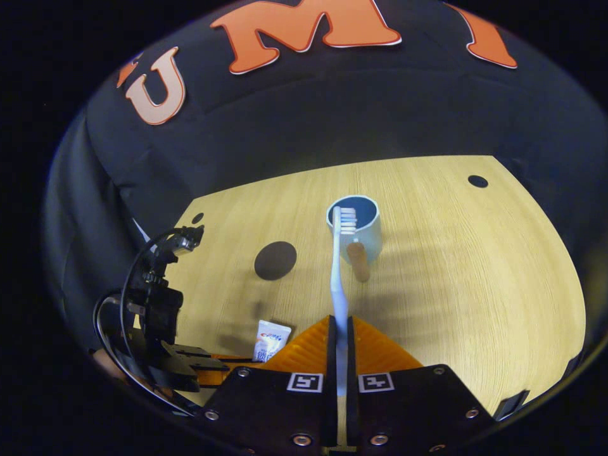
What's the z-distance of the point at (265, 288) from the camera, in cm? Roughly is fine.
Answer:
32 centimeters
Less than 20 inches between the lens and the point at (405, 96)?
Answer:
Yes
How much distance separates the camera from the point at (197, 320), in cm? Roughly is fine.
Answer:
32 centimeters
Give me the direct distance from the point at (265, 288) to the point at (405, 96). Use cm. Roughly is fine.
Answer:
51 centimeters
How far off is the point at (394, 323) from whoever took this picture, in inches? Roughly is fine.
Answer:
8 inches
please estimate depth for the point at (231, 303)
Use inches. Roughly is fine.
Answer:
13 inches
